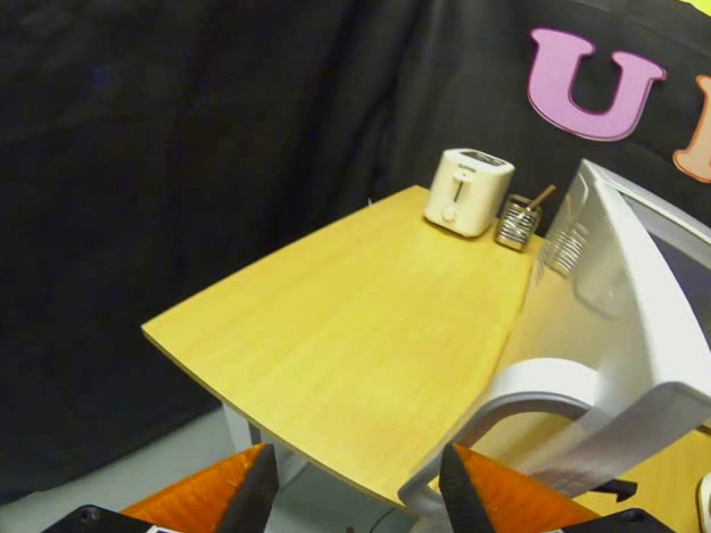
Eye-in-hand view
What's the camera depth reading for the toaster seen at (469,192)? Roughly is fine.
That's 649 millimetres.
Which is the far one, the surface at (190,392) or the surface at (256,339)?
The surface at (190,392) sits farther back.
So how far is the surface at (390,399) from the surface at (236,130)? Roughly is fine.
It comes to 551 millimetres.
